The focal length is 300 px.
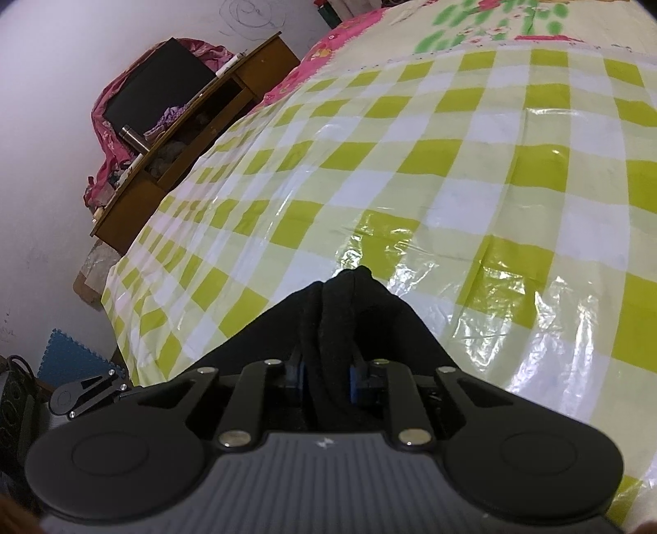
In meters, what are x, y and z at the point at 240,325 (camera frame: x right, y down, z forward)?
(-0.085, 0.053, 0.303)

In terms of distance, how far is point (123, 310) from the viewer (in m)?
0.581

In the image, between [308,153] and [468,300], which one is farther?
[308,153]

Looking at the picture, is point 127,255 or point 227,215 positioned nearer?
point 227,215

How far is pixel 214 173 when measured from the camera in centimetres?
67.8

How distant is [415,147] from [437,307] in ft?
0.609

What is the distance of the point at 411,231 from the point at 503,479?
0.213 m

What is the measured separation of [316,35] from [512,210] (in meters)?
2.391

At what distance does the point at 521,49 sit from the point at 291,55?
1.390 m

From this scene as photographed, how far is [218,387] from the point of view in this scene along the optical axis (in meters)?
0.083

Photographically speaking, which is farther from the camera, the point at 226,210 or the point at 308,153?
the point at 226,210

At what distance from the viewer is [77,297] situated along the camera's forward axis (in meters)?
1.403

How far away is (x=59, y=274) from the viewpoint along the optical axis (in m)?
1.306

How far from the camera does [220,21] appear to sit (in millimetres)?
1378

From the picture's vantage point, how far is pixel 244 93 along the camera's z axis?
125.6cm

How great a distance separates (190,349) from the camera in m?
0.342

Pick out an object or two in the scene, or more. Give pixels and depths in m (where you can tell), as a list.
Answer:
- wooden desk (197,123): 1.295 m
- pants (333,325)

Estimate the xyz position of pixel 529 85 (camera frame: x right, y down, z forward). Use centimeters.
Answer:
(23.5, -21.5, 23.8)
